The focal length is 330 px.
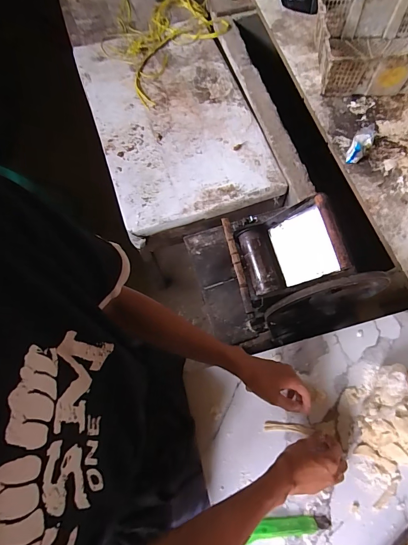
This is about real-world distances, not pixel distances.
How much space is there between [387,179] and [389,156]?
0.289 ft

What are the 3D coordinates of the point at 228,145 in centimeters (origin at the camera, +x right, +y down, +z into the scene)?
(8.7, -42.7, 111.5)

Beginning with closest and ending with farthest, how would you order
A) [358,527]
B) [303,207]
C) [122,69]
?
[358,527], [303,207], [122,69]

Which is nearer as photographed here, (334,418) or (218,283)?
(334,418)

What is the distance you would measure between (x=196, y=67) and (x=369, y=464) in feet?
4.368

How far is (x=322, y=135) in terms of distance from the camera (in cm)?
111.3

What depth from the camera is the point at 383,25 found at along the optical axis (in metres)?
1.193

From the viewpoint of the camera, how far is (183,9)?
1360 mm

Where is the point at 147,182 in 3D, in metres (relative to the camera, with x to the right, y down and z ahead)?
(-0.178, -0.286, 1.081)

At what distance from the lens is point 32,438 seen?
0.843ft

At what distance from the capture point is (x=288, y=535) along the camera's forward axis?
1.752 ft

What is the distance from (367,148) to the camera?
1.019 metres

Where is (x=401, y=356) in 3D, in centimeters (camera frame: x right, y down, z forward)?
(39.9, 17.0, 63.4)

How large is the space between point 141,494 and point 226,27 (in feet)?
4.917

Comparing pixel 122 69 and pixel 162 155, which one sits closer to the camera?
pixel 162 155

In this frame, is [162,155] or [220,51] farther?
[220,51]

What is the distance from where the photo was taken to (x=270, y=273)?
0.689 m

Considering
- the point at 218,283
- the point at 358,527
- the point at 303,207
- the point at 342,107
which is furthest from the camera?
the point at 342,107

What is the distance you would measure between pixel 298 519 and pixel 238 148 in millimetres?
1007

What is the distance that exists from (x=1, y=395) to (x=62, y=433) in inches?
3.24

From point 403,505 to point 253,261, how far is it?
51.0 cm

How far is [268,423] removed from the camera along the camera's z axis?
0.597 metres

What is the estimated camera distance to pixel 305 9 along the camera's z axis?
124.9 cm
